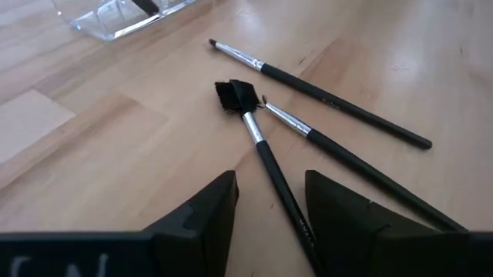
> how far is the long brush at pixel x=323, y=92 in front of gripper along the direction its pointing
0.041 metres
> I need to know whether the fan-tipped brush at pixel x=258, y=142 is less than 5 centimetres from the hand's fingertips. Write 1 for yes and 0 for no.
1
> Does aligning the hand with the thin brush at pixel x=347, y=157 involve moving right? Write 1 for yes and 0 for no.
1
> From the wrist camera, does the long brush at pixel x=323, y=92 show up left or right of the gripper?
right
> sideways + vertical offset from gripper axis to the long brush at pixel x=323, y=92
right by 0.031 metres and up by 0.033 metres
